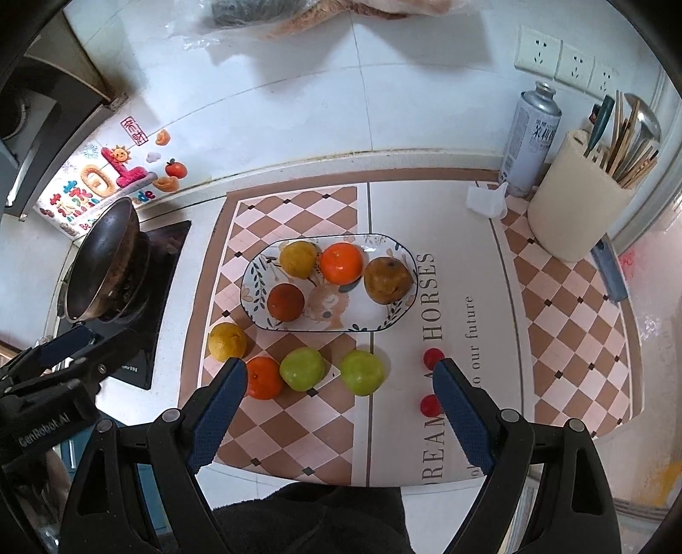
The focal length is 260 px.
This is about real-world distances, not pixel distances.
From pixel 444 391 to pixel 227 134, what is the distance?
1.790ft

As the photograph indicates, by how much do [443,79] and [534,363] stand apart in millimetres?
474

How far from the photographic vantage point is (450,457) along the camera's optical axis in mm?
281

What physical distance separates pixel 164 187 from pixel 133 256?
9.33 inches

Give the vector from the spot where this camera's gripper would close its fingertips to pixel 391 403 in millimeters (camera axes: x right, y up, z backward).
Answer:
(71, -118, -200)

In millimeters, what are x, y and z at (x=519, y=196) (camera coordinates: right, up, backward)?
(370, 191, -423)

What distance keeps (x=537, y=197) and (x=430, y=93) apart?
0.265 metres

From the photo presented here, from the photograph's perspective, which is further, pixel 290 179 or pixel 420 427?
pixel 290 179

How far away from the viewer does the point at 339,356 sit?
14.58 inches

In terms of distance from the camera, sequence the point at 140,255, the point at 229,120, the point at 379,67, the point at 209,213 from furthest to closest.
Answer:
the point at 209,213 → the point at 140,255 → the point at 229,120 → the point at 379,67

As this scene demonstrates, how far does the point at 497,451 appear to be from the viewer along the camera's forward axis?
56 millimetres

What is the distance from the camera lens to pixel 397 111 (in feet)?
1.252

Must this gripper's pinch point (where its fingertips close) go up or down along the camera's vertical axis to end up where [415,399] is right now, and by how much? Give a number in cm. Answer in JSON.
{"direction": "down", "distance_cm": 11.3}

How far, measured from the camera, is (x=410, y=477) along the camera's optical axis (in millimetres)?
280

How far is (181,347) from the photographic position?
42.5cm

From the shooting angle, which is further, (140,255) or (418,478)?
(140,255)

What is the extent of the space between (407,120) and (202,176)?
0.467 metres

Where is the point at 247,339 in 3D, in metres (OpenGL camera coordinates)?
(-0.149, -0.081, -0.407)

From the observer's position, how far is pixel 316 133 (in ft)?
1.434

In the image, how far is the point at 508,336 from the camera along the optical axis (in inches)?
13.06

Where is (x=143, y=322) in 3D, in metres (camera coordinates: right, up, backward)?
(-0.431, -0.073, -0.458)

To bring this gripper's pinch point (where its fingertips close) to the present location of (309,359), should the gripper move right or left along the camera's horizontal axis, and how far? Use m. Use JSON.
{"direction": "left", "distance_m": 0.039}

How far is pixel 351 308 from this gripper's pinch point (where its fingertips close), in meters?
0.259

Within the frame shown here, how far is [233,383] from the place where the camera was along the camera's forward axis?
3.79 inches

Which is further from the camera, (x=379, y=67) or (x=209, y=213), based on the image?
(x=209, y=213)

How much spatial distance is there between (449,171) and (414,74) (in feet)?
0.737

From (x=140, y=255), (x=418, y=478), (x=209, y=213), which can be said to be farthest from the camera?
(x=209, y=213)
